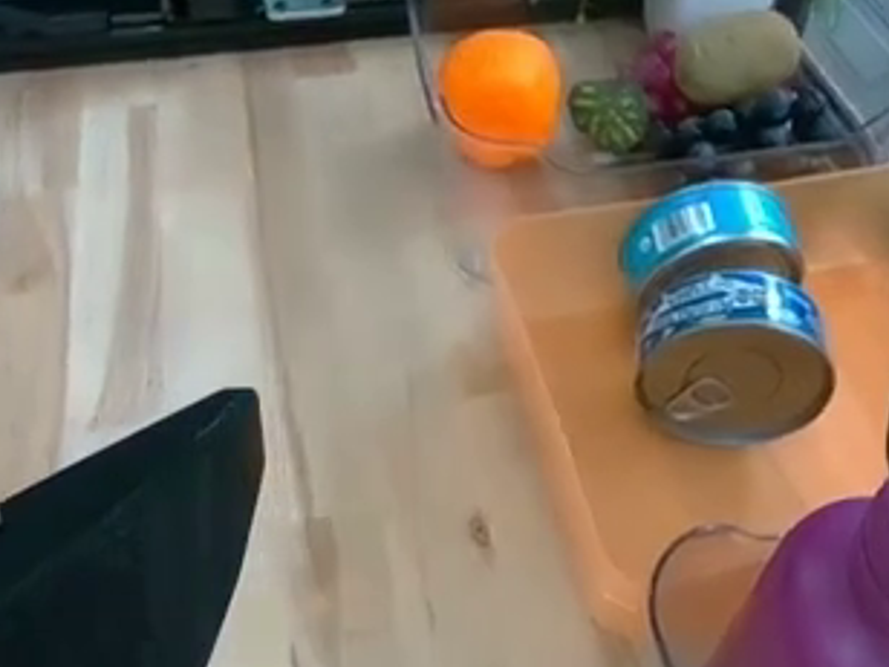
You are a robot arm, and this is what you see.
Does the can seen at (734, 371) have a width smaller than 3.9 centimeters?
(1) No
(2) Yes
1
Move the can seen at (734, 371), not the camera: which way, horizontally, gets it centred in the image?
(1) left
(2) right
1
